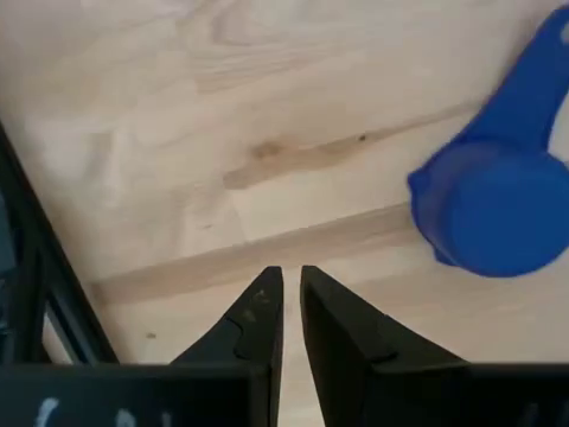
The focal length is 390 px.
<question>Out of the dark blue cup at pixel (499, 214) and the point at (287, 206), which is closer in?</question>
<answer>The dark blue cup at pixel (499, 214).</answer>
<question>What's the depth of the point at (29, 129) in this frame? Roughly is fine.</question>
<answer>23cm.</answer>
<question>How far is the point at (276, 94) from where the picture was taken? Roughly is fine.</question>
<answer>22cm.</answer>
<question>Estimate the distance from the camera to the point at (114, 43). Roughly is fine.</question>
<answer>21cm.</answer>
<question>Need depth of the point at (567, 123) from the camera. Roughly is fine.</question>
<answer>22cm.</answer>
